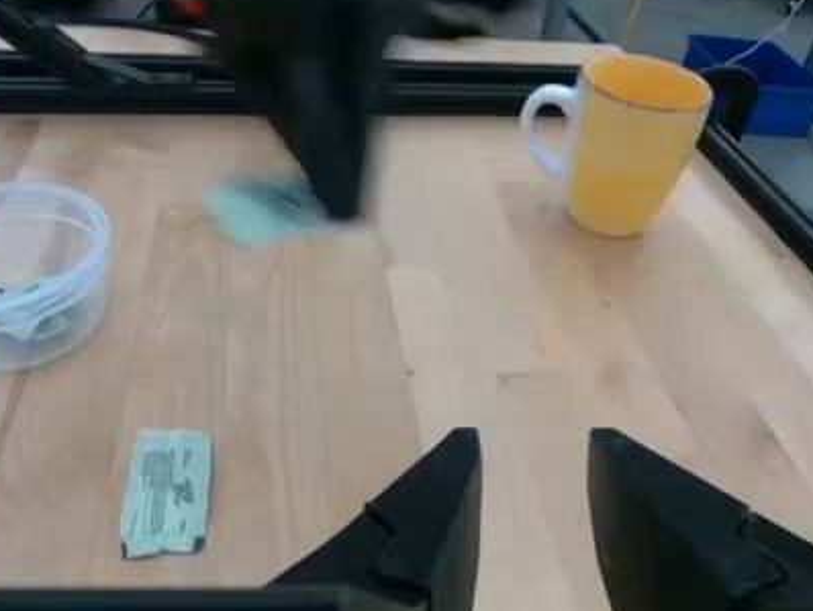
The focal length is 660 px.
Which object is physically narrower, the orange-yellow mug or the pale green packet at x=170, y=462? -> The pale green packet
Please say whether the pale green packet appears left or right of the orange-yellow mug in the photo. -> Left
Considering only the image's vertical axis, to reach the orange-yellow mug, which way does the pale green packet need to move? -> Up
